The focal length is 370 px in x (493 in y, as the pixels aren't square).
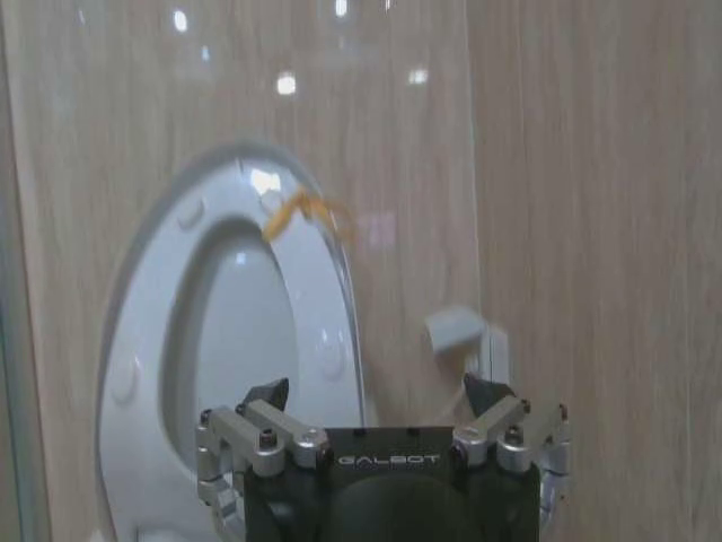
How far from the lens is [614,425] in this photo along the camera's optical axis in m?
0.44

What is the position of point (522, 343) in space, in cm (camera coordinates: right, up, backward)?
(29.0, -9.1, -67.8)

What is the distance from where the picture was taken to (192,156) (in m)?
0.86

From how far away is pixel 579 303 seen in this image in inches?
19.57

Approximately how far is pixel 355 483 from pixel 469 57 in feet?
2.96

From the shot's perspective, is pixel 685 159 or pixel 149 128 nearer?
pixel 685 159

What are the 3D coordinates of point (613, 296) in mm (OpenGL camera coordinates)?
(291, -16, -432)

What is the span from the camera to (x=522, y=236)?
2.148 feet

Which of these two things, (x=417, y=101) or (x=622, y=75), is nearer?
(x=622, y=75)

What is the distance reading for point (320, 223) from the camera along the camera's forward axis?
1.863ft

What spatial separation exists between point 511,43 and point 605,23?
249mm

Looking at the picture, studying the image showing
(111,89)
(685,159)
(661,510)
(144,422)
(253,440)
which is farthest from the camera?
(111,89)

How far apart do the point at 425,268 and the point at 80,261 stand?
2.704 ft

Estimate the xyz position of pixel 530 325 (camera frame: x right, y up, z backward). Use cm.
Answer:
(28.7, -6.2, -63.9)

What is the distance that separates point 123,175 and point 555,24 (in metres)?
0.91

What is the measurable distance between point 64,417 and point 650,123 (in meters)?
1.18

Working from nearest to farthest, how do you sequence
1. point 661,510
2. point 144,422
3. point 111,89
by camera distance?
point 661,510
point 144,422
point 111,89

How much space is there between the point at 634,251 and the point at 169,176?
897 millimetres

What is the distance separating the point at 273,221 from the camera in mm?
575

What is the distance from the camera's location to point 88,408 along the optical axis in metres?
0.87

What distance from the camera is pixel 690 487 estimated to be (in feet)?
1.12

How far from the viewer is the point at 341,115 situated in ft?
2.86
